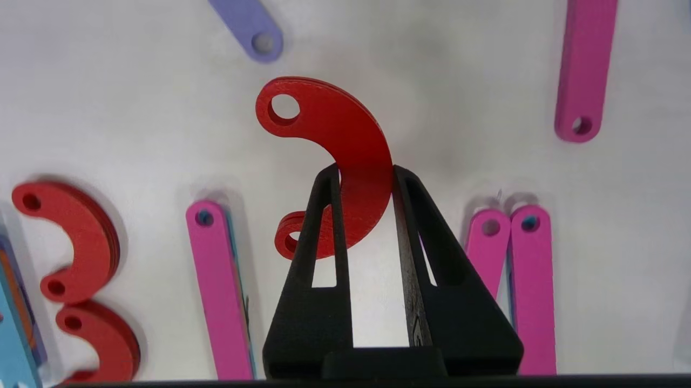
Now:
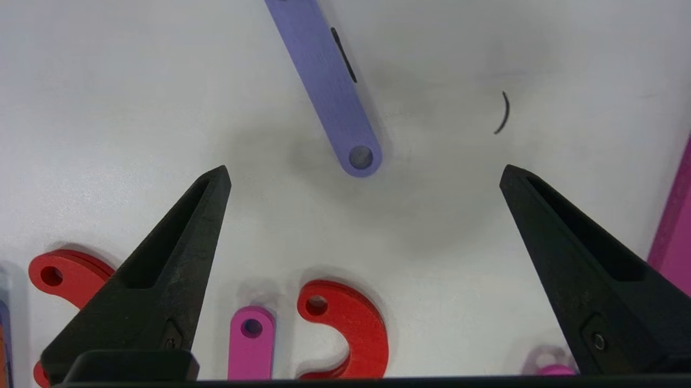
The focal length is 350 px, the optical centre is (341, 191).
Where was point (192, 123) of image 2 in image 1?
[116, 44]
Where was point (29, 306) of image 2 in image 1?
[25, 234]
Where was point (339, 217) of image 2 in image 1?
hidden
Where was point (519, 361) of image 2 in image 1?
[454, 216]
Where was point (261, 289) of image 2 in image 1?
[210, 185]
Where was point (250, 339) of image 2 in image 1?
[205, 227]
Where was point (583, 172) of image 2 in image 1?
[475, 20]
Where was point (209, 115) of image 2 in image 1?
[129, 34]
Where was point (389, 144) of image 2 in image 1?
[289, 28]
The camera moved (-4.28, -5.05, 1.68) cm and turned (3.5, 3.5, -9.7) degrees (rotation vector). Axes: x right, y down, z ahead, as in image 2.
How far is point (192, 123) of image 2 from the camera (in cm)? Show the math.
Match in image 1: (116, 44)
Lens distortion: small
With the camera's turn undone = (116, 44) rotated by (-3.5, -3.5, 9.7) degrees = (118, 26)
Disparity in y = 26 - 123 = -97 px
Pixels from centre = 26 - 191 = -165 px
Depth = (focal length * move down - pixels from centre * move ahead) / disparity = (350 * (-5.05) - (-165) * 1.68) / (-97) = (-1767.5 - (-277.2)) / (-97) = -1490.3 / (-97) = 15.4 cm
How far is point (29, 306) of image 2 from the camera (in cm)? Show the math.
Match in image 1: (25, 234)
Lens distortion: small
With the camera's turn undone = (25, 234) rotated by (-3.5, -3.5, 9.7) degrees = (-23, 200)
Disparity in y = 200 - 306 = -106 px
Pixels from centre = 200 - 191 = 9 px
Depth = (focal length * move down - pixels from centre * move ahead) / disparity = (350 * (-5.05) - 9 * 1.68) / (-106) = (-1767.5 - 15.12) / (-106) = -1782.62 / (-106) = 16.8 cm
